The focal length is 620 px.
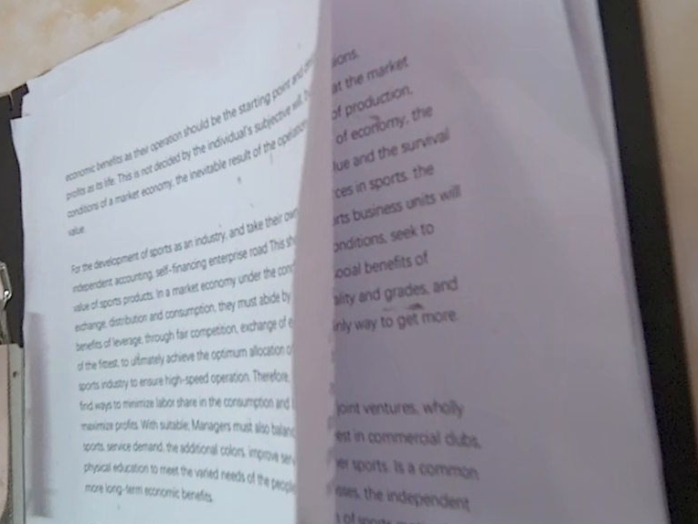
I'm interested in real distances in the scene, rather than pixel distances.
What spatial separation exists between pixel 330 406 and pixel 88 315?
10.6 cm

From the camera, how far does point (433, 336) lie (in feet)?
0.470

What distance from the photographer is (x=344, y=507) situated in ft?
0.512

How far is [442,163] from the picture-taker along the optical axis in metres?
0.143

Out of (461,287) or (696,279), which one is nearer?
(696,279)

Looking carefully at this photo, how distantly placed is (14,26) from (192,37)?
121 mm

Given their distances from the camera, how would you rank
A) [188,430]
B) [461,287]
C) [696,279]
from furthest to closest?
[188,430], [461,287], [696,279]

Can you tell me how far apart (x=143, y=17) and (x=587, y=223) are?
162 mm

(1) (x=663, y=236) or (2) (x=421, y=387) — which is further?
(2) (x=421, y=387)

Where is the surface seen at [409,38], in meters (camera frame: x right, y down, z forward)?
(0.014, -0.051, 0.147)

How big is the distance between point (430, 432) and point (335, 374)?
0.027 meters

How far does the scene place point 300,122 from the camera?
6.47 inches

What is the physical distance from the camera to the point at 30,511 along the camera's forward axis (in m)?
0.228

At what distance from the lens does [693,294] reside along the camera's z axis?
0.391ft

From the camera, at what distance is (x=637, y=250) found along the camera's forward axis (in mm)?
123

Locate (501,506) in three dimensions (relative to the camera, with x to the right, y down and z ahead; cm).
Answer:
(3.1, 4.7, 13.5)

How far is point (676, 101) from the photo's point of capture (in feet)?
0.395

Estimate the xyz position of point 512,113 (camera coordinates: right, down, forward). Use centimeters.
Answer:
(3.5, -3.0, 13.4)

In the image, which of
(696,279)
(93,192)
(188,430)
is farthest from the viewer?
(93,192)

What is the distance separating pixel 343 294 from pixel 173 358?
67mm

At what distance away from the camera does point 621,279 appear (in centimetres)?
12.3

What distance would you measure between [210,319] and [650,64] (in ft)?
0.420

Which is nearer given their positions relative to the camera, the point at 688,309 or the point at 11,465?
the point at 688,309
